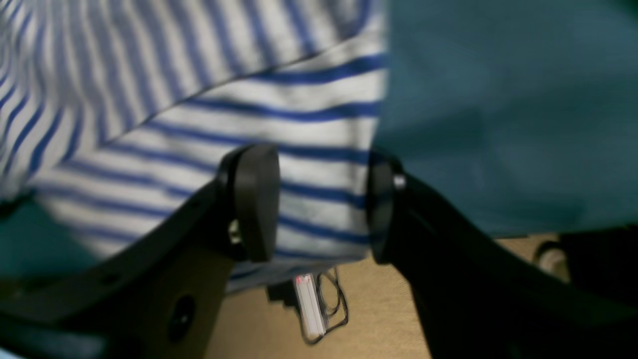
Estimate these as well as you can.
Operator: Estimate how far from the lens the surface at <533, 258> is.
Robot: 27.4 inches
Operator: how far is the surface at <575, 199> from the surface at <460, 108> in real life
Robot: 2.1 inches
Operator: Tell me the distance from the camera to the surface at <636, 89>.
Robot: 3.3 inches
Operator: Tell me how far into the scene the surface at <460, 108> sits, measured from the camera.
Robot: 4.1 inches
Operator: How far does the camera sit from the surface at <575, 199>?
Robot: 3.8 inches
